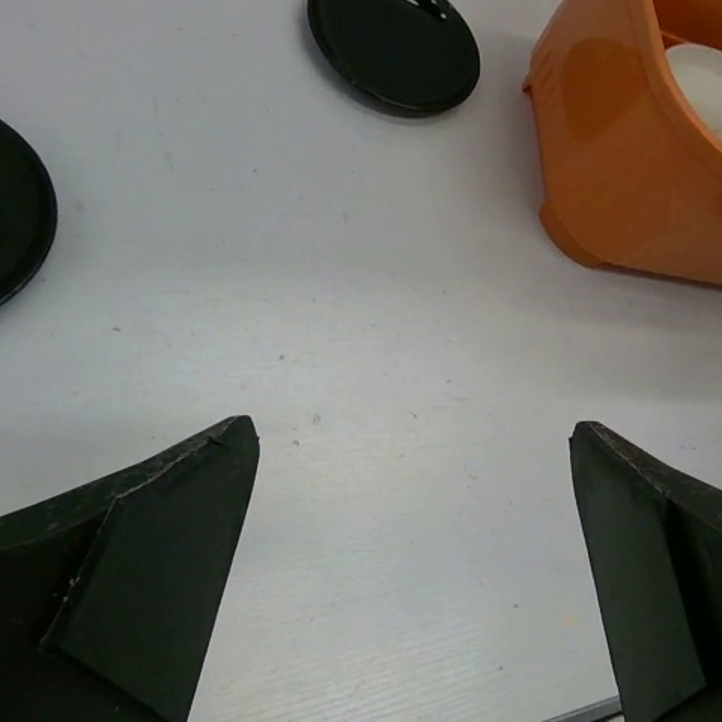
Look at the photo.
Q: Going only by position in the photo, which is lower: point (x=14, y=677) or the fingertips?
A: Point (x=14, y=677).
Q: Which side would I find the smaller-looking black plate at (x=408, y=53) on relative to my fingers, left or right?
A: left
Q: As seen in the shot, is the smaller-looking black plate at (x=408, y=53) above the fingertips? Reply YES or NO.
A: YES.
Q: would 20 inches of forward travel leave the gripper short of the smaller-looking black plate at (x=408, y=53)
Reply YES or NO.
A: NO.
